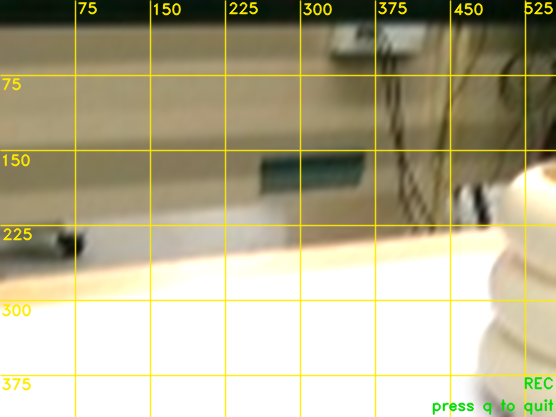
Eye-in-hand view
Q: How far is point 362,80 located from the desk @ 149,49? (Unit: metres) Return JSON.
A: {"estimate_m": 0.40}
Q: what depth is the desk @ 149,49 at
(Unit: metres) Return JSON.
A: {"estimate_m": 1.57}
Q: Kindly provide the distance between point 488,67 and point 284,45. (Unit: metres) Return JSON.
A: {"estimate_m": 0.43}
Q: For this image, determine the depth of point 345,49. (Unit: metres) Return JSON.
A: {"estimate_m": 1.70}
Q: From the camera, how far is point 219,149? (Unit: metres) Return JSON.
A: {"estimate_m": 1.67}
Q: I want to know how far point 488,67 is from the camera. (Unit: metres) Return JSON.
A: {"estimate_m": 1.84}
